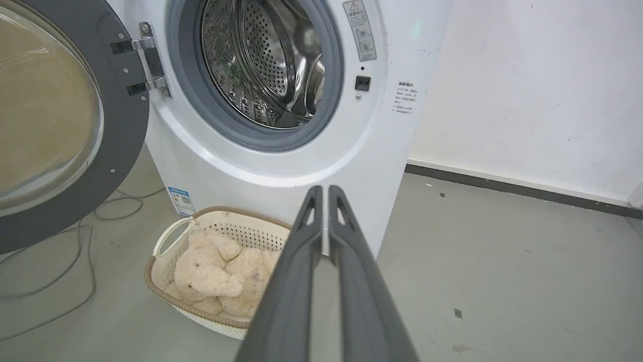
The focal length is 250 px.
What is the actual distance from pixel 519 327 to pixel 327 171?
0.584m

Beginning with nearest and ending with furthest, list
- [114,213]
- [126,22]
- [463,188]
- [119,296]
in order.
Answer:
[126,22] < [119,296] < [114,213] < [463,188]

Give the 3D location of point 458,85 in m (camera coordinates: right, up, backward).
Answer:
(0.444, 0.302, -0.783)

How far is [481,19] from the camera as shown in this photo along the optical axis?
0.670 m

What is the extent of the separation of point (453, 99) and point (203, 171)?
31.36 inches

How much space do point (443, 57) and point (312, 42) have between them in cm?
40.2

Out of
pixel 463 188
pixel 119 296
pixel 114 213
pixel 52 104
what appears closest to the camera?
pixel 52 104

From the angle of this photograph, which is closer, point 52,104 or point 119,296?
point 52,104

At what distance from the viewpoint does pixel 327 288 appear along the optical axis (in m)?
0.614

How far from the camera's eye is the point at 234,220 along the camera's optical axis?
625mm

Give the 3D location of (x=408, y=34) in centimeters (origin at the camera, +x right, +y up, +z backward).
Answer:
(11.5, 19.1, -32.1)

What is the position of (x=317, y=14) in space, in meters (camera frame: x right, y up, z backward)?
(-0.005, 0.238, -0.351)

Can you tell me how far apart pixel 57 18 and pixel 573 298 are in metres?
1.215

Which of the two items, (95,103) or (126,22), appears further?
(126,22)

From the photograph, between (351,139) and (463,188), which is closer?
(351,139)

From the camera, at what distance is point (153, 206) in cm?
83.3

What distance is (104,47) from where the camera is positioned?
391mm

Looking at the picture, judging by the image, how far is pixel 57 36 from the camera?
332 mm

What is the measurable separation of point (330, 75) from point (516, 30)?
64.2 centimetres

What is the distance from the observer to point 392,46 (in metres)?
0.334

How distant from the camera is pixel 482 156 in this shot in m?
0.893

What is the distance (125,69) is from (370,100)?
17.28 inches

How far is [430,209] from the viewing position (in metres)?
0.868
